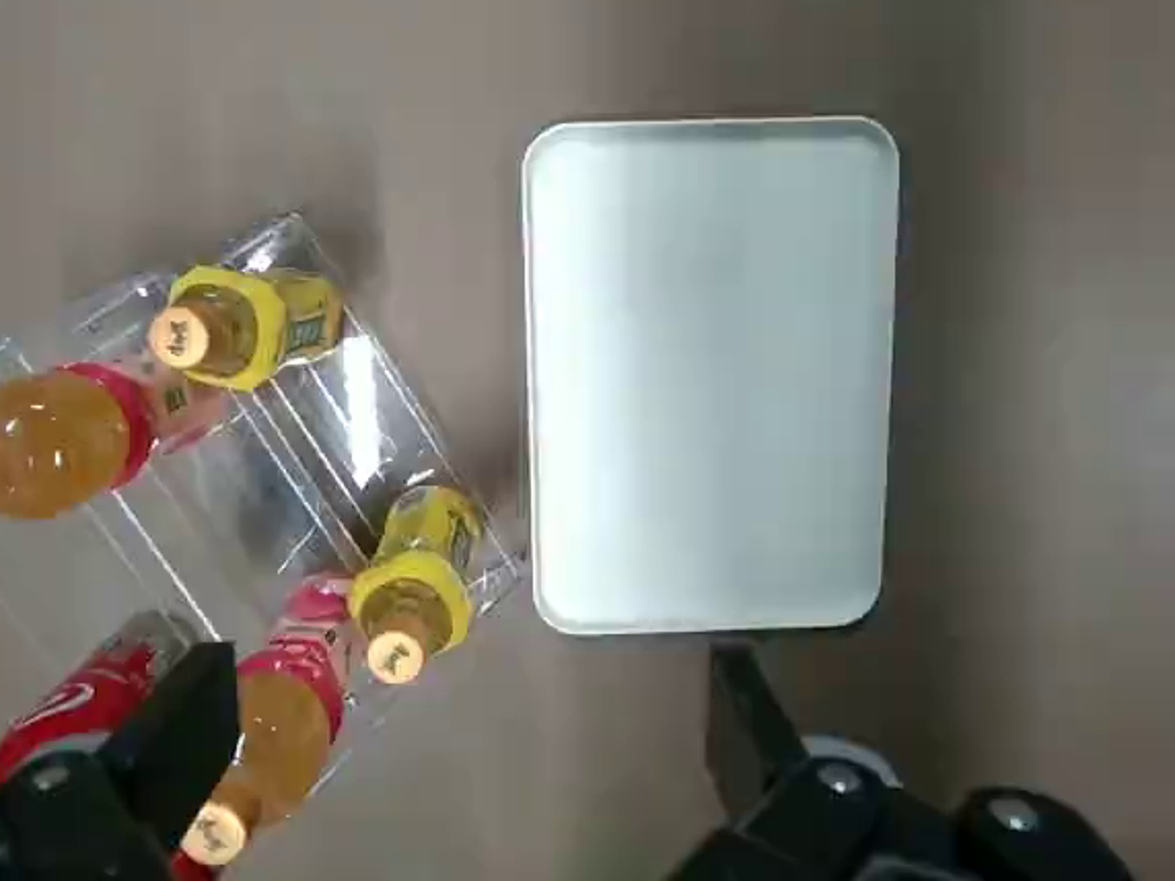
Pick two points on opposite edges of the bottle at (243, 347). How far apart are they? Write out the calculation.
Actual size: about 6.0 cm
Endpoints: (241, 387), (247, 274)
Apparent size = sqrt((247 - 241)^2 + (387 - 274)^2) = 113 px
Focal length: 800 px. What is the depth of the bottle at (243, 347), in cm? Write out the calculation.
Depth = focal length * actual size / apparent size = 800 * 6.0 / 113 = 42.5 cm
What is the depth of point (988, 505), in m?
0.61
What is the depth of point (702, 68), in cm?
56.3
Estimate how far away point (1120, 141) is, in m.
0.57
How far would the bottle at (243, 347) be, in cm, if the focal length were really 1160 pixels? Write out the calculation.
Depth = focal length * actual size / apparent size = 1160 * 6.0 / 113 = 61.6 cm
